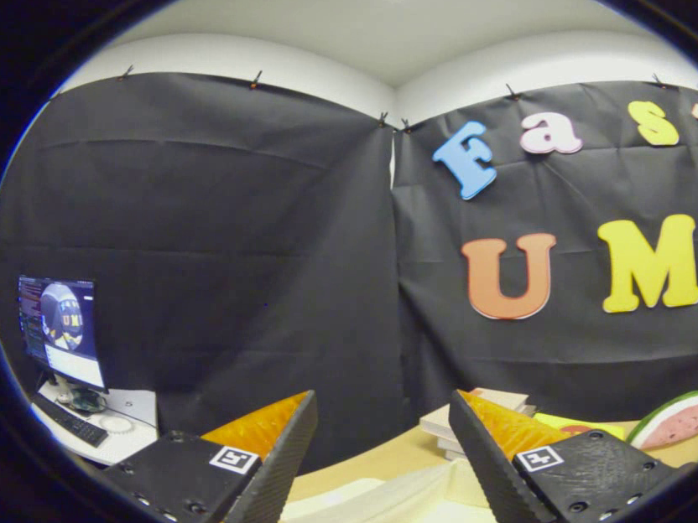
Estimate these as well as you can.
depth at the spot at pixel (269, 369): 856 millimeters
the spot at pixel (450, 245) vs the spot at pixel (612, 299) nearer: the spot at pixel (612, 299)
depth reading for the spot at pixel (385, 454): 472 millimeters
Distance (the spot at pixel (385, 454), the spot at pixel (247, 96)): 1416 millimeters
